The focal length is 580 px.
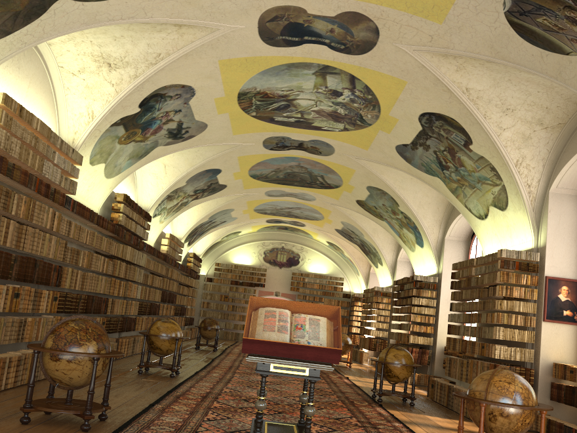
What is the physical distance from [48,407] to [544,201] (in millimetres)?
11182

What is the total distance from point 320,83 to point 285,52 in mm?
1768

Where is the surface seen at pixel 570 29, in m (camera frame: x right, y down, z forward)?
(4.23, -2.81, 8.97)

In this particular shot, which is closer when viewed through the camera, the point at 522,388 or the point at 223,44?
the point at 522,388

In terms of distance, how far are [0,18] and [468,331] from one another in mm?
12180

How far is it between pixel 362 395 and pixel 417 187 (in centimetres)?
818

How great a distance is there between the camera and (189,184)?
72.2ft

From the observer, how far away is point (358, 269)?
121ft

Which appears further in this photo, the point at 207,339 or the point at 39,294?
the point at 207,339

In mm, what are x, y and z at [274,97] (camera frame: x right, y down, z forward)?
(-375, -3135, 15478)

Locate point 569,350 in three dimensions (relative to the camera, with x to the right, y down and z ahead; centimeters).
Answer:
(612, 292, 1271)

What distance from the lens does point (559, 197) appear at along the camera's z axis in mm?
13299

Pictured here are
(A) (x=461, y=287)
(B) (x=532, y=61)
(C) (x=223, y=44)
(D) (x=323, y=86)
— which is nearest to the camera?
(B) (x=532, y=61)

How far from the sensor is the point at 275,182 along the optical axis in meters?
25.0

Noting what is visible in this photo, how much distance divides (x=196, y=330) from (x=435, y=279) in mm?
17400

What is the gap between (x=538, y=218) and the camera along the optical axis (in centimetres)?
1357

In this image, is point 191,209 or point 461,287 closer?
point 461,287

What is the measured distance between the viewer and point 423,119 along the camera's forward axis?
1442 centimetres

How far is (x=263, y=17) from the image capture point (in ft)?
37.4

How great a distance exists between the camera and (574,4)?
854 centimetres

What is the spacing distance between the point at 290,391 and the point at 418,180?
916cm

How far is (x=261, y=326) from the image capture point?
7.39 metres

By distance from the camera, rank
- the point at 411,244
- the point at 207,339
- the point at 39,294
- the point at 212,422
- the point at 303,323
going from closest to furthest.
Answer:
the point at 303,323, the point at 212,422, the point at 39,294, the point at 411,244, the point at 207,339
